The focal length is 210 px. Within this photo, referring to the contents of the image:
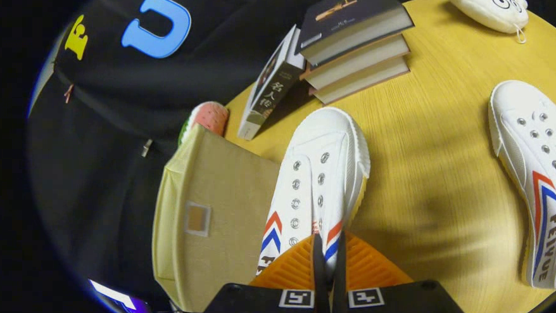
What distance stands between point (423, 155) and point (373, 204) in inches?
3.51

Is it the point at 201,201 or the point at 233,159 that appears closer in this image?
the point at 201,201

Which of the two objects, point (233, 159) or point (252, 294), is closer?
point (252, 294)

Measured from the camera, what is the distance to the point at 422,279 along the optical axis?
13.6 centimetres

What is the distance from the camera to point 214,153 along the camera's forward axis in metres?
0.257

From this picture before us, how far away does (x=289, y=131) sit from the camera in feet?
1.354

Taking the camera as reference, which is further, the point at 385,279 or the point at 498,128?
the point at 498,128

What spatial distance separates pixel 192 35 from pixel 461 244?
3.016 feet

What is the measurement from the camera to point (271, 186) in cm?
30.9

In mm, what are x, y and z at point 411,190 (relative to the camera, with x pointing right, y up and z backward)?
(144, -45, -190)

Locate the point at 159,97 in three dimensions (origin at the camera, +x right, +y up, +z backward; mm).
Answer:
(-608, 316, -872)

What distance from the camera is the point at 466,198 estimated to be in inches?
5.42

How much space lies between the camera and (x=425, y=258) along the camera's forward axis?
0.146 metres

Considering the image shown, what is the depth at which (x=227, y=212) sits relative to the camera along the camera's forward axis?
0.236 meters

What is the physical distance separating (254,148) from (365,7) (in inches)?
15.73

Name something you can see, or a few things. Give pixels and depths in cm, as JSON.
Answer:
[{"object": "beige fabric storage box", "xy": [213, 220], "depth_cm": 21.9}]

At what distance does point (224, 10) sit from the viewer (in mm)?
506

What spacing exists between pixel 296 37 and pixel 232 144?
252mm
